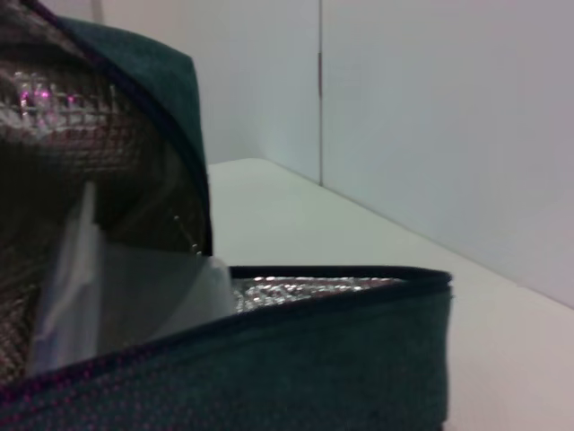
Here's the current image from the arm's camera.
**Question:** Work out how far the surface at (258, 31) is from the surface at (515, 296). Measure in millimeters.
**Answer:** 421 millimetres

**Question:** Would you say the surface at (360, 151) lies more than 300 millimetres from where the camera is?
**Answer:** Yes

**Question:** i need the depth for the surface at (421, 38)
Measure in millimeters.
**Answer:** 453 millimetres

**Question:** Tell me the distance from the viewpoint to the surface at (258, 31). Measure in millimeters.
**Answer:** 652 millimetres

